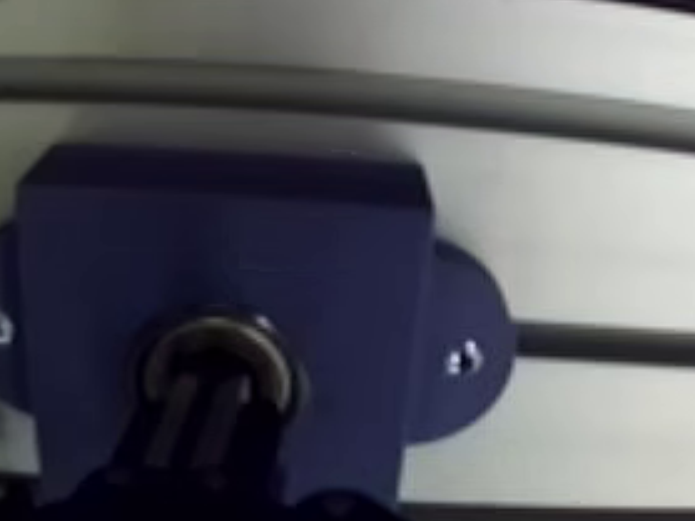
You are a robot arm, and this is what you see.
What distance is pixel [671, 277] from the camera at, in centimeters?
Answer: Its depth is about 19.8 cm.
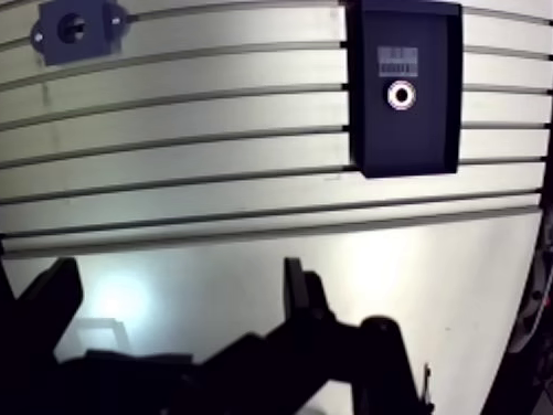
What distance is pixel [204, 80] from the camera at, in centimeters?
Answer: Its depth is about 45.5 cm.
